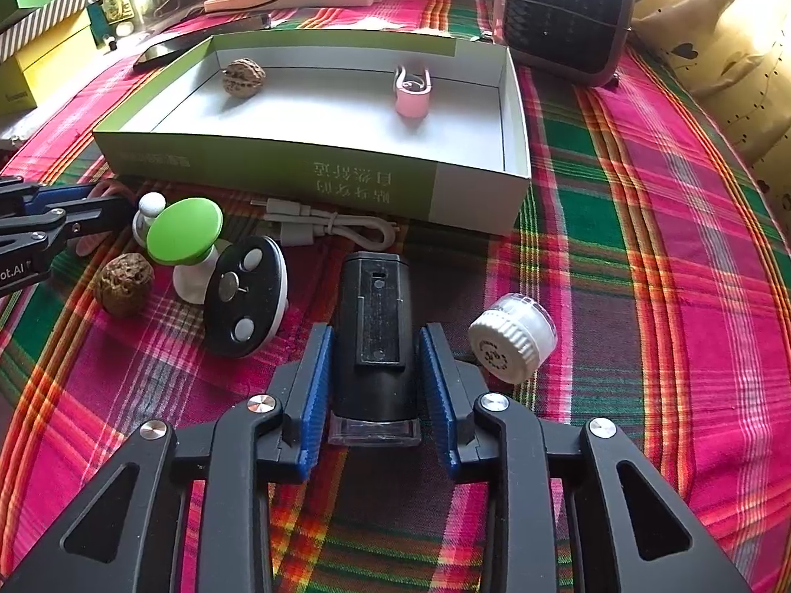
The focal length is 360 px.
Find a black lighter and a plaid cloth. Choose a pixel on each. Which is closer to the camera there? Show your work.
Black lighter: at (373, 410), depth: about 9.7 cm
Plaid cloth: at (652, 250), depth: about 15.0 cm
Comparison: 9.7 < 15.0
Closer to the camera: black lighter
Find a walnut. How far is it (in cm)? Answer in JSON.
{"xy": [124, 282], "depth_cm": 12.0}
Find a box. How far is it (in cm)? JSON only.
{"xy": [288, 146], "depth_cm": 14.3}
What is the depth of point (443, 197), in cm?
14.5
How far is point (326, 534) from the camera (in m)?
0.086
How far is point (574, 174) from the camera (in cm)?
18.5
